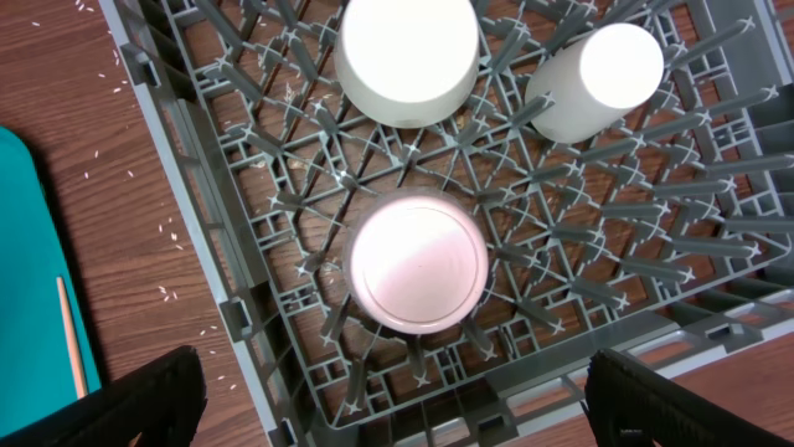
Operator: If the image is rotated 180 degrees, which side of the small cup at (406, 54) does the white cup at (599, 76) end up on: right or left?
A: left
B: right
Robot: A
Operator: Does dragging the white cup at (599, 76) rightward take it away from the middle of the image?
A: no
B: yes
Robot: B
